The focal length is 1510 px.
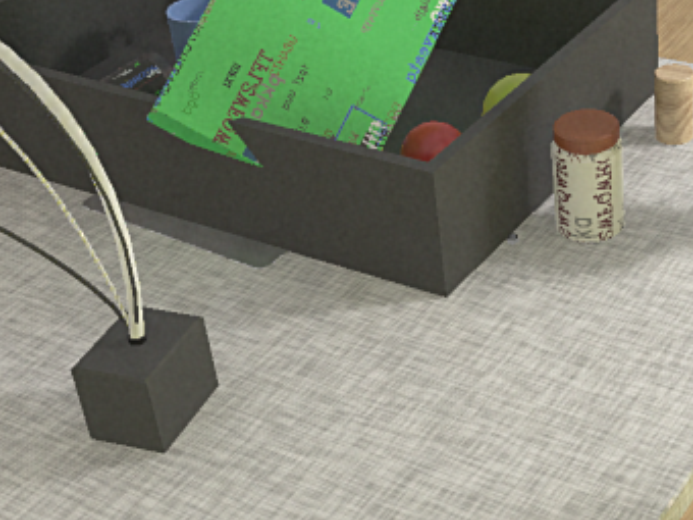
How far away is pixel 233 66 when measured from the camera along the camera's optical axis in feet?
4.260

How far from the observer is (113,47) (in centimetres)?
170.8

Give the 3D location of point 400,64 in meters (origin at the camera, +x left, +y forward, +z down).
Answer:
(-0.048, 1.333, -0.172)

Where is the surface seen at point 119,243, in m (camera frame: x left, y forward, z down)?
(0.162, 1.102, -0.011)

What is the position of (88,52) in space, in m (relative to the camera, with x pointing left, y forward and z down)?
(0.278, 1.680, -0.226)

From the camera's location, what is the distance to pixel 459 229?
123.5cm

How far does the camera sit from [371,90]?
4.347 ft

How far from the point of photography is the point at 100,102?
1380 millimetres

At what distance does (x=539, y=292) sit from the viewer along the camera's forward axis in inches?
48.59

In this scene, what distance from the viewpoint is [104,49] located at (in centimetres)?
169.9

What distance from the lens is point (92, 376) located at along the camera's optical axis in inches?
43.53

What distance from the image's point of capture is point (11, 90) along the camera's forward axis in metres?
1.451
